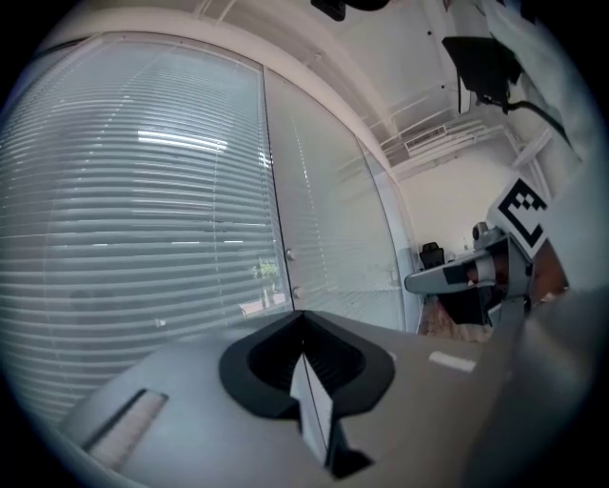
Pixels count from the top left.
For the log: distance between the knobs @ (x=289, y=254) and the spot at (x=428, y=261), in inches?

About 93.5 inches.

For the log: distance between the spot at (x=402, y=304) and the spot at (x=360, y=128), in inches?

About 69.2 inches.

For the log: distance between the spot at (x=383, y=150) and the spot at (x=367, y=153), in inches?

About 55.9 inches.

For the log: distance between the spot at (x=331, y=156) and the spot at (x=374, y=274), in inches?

About 22.6 inches.

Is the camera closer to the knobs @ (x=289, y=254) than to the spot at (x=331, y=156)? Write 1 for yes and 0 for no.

1

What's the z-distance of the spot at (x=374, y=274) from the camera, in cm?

About 59.3 centimetres.

